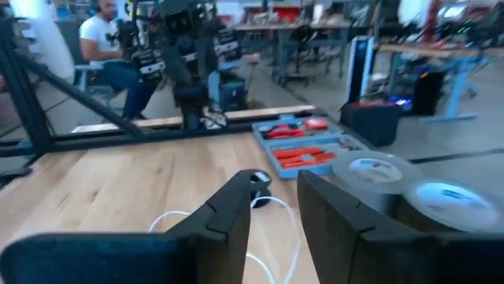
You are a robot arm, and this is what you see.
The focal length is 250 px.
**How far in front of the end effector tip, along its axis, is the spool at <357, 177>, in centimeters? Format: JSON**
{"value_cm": 25.2}

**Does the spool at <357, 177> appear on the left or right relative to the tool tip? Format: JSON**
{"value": "right"}

